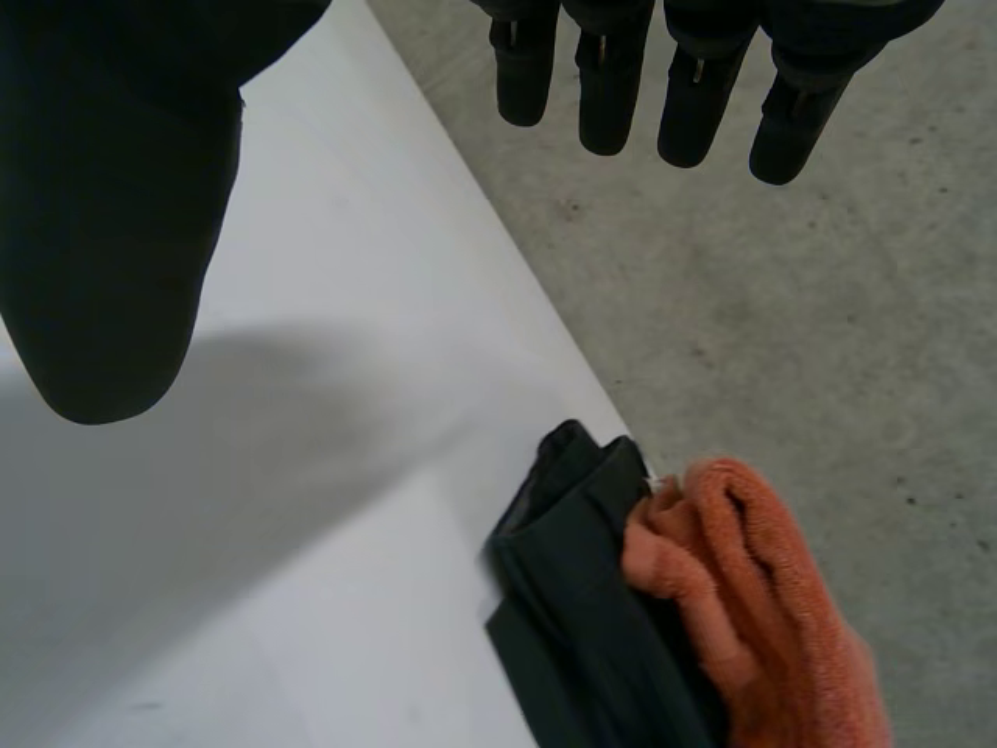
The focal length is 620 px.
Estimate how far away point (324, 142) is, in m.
0.391
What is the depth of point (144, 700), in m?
0.145
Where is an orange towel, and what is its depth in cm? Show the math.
Pixel: (762, 608)
Edge pixels: (700, 661), (823, 585)
Apparent size = sqrt((823 - 700)^2 + (661 - 585)^2) = 145 px
Real size: about 6.3 cm
Distance = focal length * real size / apparent size = 620 * 6.3 / 145 = 26.9 cm
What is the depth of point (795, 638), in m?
0.252
